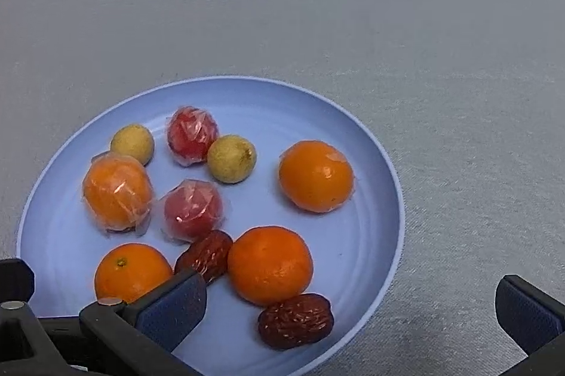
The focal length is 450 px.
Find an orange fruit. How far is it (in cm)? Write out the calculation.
Location: (270, 262)
Opposite edges: (228, 277), (308, 250)
Apparent size = sqrt((308 - 228)^2 + (277 - 250)^2) = 84 px
Physical size ≈ 3.8 cm
Distance = focal length * physical size / apparent size = 450 * 3.8 / 84 = 20.4 cm
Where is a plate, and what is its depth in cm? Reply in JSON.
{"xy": [353, 244], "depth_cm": 22.2}
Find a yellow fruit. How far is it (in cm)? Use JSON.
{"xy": [134, 141], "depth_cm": 23.6}
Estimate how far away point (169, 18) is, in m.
0.376
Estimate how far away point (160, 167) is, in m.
0.248
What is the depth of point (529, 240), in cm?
23.7
